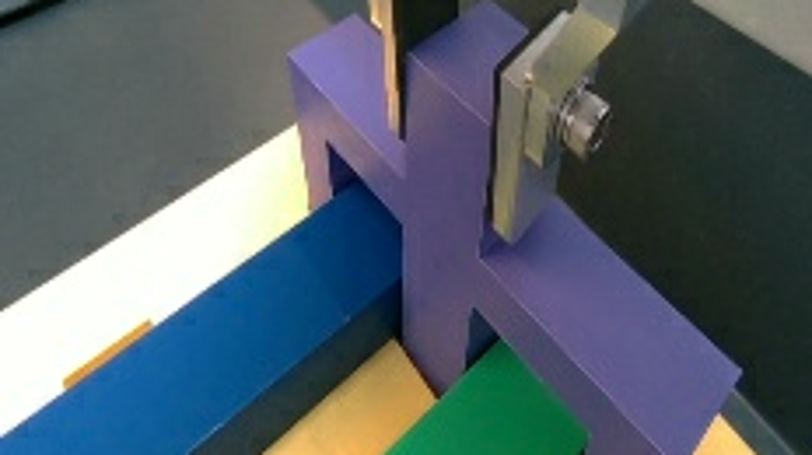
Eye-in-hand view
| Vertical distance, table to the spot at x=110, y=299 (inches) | 2.1 |
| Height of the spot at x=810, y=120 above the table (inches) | 3.7 |
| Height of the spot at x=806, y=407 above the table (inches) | 0.7 |
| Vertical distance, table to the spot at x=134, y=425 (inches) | 3.2 |
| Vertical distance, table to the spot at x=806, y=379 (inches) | 1.0 |
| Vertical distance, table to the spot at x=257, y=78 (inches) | 0.0 |
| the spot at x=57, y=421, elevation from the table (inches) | 3.2 |
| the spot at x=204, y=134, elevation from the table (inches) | 0.0 |
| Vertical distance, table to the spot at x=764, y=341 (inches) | 0.9 |
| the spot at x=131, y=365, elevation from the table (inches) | 3.2 |
